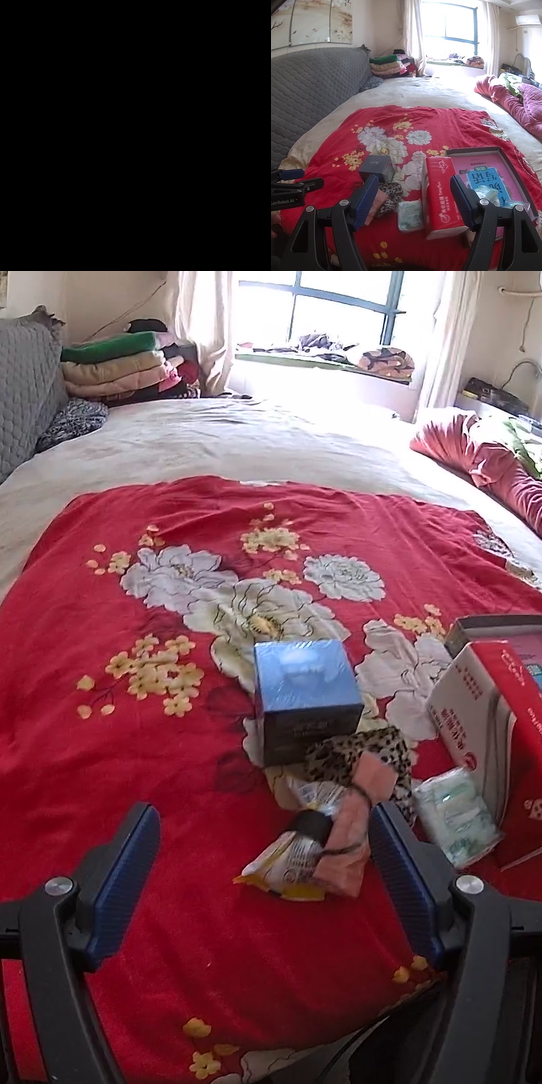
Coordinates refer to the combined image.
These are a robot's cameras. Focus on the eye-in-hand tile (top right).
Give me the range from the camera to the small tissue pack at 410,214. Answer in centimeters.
approx. 24.2 cm
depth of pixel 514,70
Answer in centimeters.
approx. 198.3 cm
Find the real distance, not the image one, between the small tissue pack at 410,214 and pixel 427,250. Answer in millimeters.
approx. 94 mm
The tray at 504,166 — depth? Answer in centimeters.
approx. 34.1 cm
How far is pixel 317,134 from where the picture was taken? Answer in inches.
approx. 23.6 in
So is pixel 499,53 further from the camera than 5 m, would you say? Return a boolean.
false
